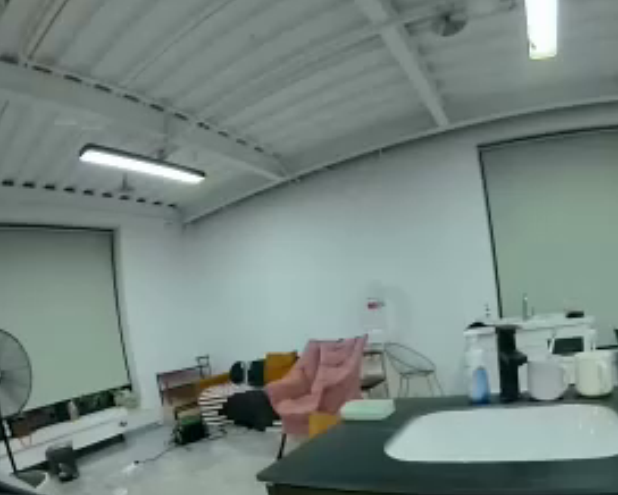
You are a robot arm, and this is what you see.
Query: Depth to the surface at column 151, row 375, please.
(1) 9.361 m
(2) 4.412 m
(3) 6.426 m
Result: (2) 4.412 m
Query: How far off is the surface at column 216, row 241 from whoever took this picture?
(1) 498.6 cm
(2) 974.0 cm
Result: (1) 498.6 cm
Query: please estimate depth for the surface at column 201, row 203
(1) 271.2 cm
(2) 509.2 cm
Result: (2) 509.2 cm
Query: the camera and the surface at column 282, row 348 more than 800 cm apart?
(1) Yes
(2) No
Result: (2) No
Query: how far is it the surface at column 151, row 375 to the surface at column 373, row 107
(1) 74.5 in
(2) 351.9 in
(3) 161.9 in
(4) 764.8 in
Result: (3) 161.9 in
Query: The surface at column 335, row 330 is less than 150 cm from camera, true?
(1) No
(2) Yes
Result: (1) No
